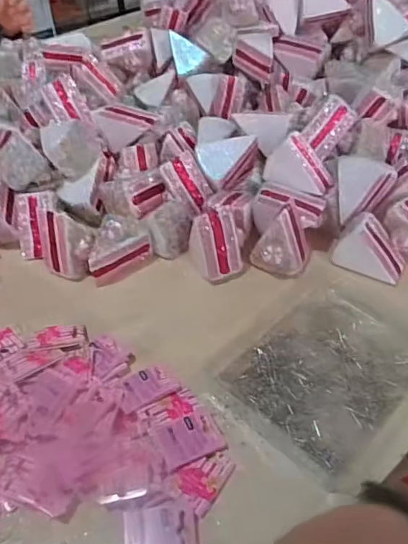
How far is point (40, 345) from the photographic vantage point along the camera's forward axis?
55.9 centimetres

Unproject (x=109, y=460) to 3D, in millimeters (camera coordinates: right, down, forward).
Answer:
(-91, 180, 463)

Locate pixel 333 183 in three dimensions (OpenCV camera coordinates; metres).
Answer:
(0.181, -0.123, 0.677)

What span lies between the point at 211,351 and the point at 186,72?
57.3cm

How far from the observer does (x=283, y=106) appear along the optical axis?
76.9 cm

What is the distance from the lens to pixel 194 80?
89.5cm

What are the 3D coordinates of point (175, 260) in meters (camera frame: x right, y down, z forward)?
(-0.039, -0.015, 0.675)

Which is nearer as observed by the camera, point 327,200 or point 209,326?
point 209,326

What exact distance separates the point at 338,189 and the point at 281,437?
0.346 meters

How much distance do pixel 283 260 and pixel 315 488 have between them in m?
0.277

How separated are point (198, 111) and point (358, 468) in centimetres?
65.1

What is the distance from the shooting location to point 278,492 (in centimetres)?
45.0

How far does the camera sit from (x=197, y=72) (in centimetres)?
91.8

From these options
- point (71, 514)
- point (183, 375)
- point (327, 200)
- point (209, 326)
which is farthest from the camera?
point (327, 200)

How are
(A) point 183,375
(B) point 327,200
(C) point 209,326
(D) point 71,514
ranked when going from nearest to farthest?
(D) point 71,514 < (A) point 183,375 < (C) point 209,326 < (B) point 327,200

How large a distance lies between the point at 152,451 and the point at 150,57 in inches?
30.20

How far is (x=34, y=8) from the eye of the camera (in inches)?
96.46

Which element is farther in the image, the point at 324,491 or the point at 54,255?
the point at 54,255

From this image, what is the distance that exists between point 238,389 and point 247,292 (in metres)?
0.146

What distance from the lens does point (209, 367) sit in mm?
545

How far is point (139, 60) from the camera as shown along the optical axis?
944mm

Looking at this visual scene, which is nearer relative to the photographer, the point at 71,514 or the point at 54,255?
the point at 71,514

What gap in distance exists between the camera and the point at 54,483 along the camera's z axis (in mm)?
453
